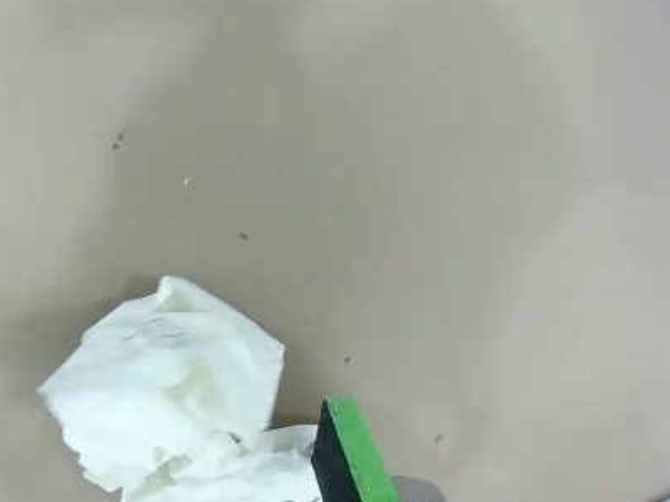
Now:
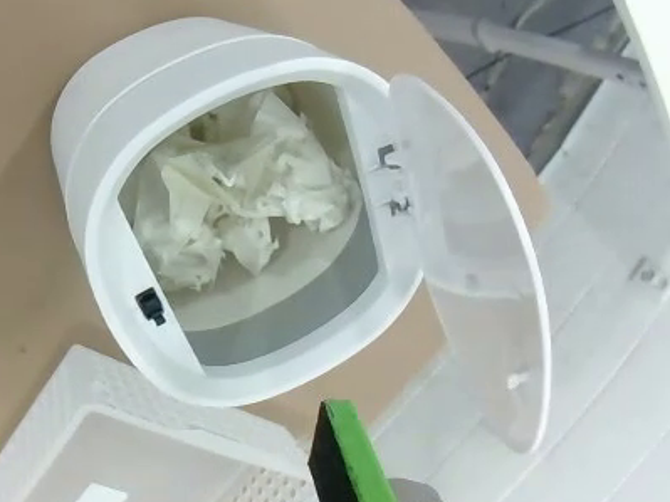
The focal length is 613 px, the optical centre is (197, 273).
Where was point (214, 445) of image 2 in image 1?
out of view
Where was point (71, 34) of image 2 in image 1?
out of view
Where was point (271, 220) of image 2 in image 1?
out of view
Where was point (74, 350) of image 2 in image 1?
out of view
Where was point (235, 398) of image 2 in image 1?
out of view
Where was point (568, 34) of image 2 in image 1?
out of view
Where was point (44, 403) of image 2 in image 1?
out of view
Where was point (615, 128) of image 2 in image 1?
out of view
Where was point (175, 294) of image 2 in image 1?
out of view
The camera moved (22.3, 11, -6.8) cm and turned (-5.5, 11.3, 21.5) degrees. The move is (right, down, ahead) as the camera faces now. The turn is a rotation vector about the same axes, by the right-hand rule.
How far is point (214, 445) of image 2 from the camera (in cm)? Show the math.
Same point in image 1: out of view, so can't triangulate
Depth by eye ≈ 34.7 cm
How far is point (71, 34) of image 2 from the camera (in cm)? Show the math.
Same point in image 1: out of view, so can't triangulate
Depth by eye ≈ 28.3 cm
